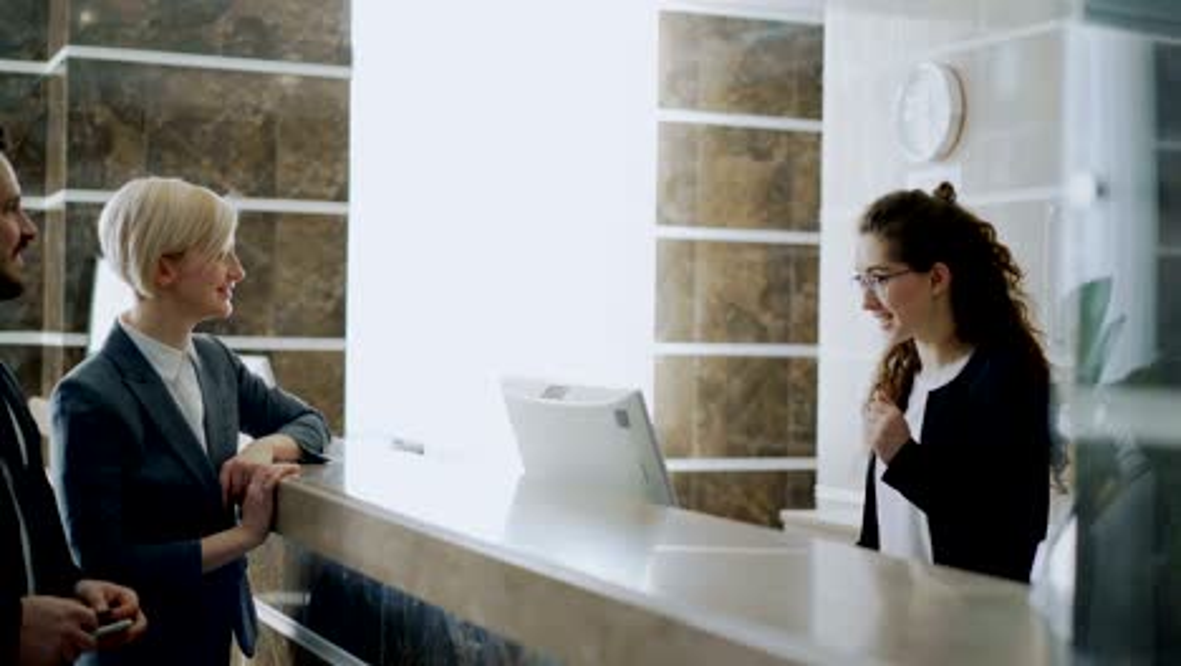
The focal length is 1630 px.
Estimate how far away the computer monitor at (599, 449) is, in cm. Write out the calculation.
Edges: (503, 380), (675, 502)
True size: about 39.1 cm
Size in the image = sqrt((675 - 503)^2 + (502 - 380)^2) = 211 px
Distance = focal length * true size / size in the image = 1630 * 39.1 / 211 = 302.1 cm
